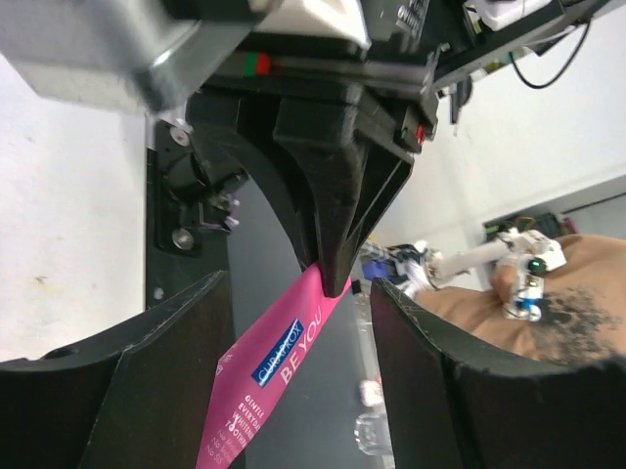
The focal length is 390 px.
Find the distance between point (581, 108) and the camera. Around 83.7 in.
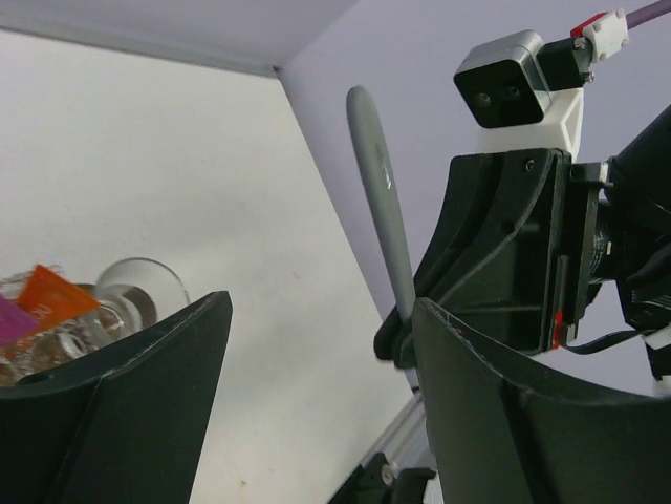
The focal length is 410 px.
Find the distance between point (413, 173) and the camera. Around 30.1 in.
